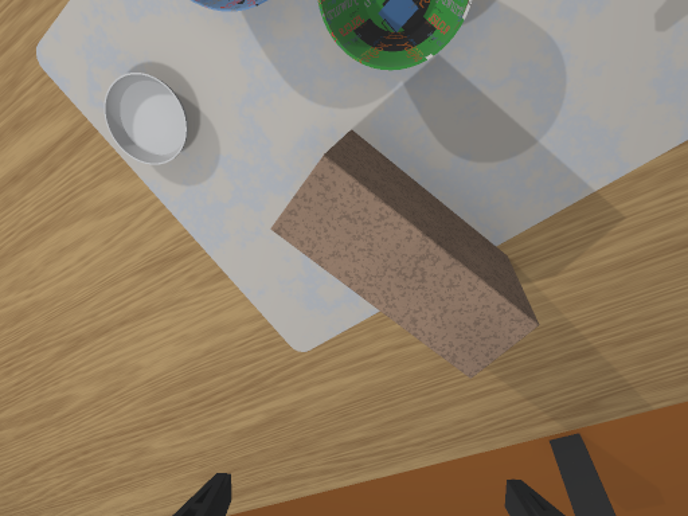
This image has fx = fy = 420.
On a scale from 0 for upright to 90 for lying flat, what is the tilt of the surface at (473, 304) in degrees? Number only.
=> 90
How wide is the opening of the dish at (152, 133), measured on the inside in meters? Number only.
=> 0.071
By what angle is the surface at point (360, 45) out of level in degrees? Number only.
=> 63
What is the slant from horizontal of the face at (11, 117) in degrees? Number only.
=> 0
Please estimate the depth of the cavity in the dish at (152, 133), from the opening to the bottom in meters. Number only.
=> 0.012
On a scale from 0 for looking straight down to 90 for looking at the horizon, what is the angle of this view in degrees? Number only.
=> 26
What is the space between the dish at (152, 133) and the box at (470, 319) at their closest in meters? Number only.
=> 0.110
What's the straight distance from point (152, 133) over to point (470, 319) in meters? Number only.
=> 0.307
